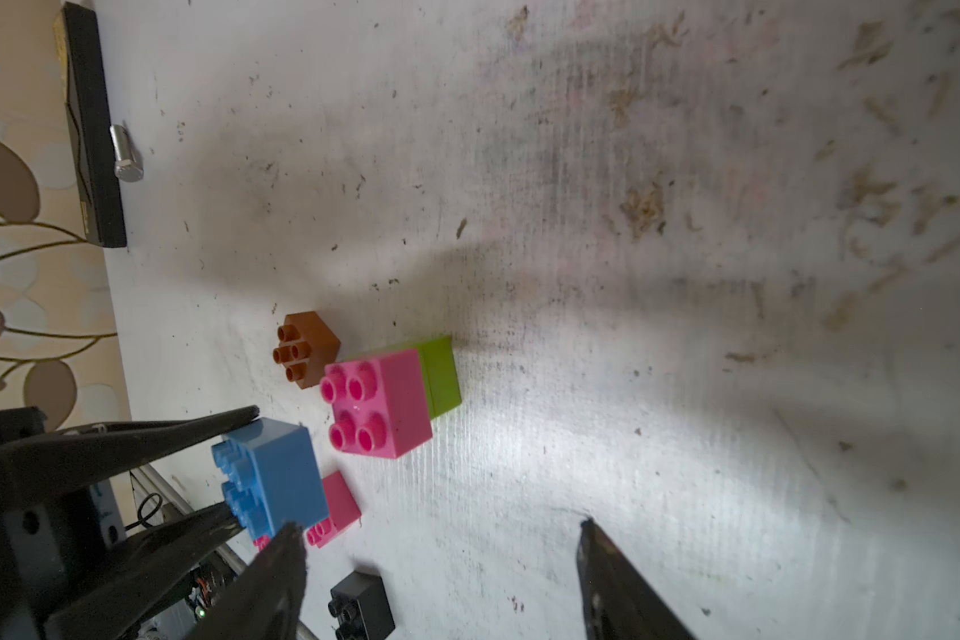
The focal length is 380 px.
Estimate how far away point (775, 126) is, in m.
0.099
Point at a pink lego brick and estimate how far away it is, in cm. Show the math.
Pixel: (376, 394)
Endpoints: (367, 358), (386, 457)
Size in the image = √((386 − 367)² + (457 − 358)²) = 101 px
Real size ≈ 3.1 cm
Distance from the camera = focal length × real size ÷ size in the image = 380 × 3.1 ÷ 101 = 11.7 cm
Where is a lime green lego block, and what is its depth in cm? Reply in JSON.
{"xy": [437, 350], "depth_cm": 16.5}
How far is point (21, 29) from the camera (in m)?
0.515
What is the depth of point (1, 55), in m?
0.506
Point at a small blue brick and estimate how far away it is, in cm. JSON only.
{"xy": [274, 492], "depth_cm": 14.6}
